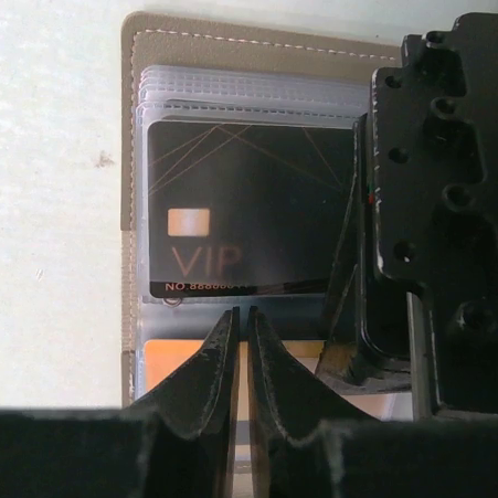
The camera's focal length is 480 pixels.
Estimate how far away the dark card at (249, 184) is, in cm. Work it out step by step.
Physical size ≈ 4.8 cm
Endpoints: (248, 294), (250, 125)
Size in pixels = sqrt((250 - 248)^2 + (294 - 125)^2) = 169 px
Depth = focal length * physical size / size in pixels = 480 * 4.8 / 169 = 13.6 cm
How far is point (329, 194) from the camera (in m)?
0.136
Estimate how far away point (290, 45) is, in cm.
13.0
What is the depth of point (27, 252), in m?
0.141
